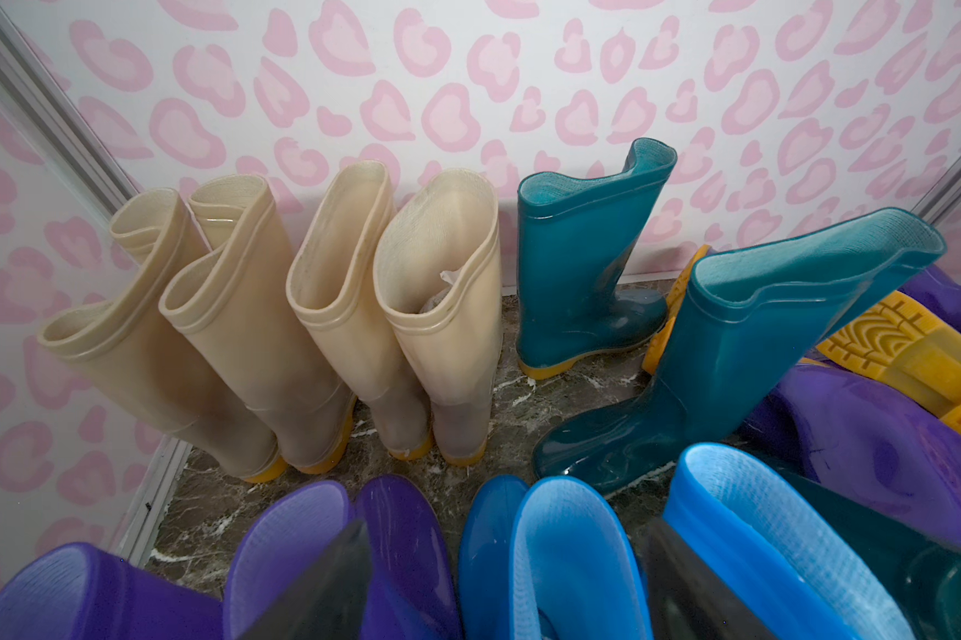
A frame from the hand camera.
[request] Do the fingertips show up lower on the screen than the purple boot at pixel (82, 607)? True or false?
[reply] false
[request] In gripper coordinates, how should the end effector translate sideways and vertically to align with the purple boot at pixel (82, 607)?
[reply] left by 15 cm; down by 5 cm
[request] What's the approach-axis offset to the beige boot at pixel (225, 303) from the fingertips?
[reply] 16 cm
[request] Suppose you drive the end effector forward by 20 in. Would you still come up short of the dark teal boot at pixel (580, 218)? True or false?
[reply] false
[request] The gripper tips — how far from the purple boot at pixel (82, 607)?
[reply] 15 cm
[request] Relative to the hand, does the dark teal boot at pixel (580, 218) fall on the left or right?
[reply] right
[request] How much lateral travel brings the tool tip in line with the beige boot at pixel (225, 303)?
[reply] left by 18 cm
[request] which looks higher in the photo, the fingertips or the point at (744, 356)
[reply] the point at (744, 356)
